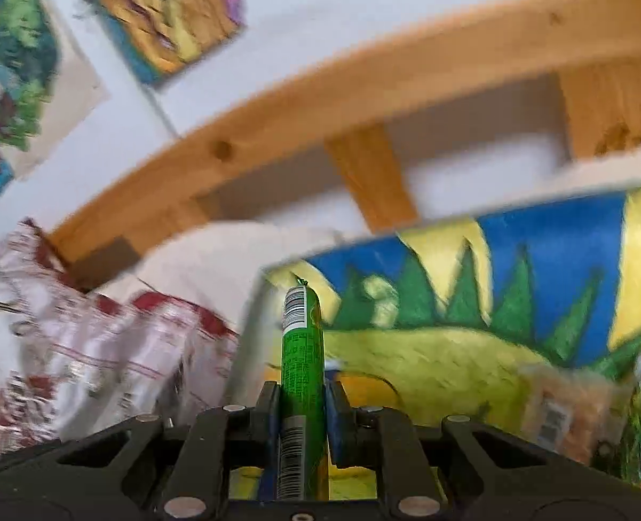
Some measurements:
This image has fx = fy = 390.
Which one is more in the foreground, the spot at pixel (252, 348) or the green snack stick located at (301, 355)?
the green snack stick located at (301, 355)

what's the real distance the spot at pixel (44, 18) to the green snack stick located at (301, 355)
48.4 centimeters

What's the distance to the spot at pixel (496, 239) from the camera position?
22.8 centimeters

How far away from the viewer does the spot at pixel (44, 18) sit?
32.1 centimeters

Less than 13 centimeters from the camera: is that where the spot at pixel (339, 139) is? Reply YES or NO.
NO

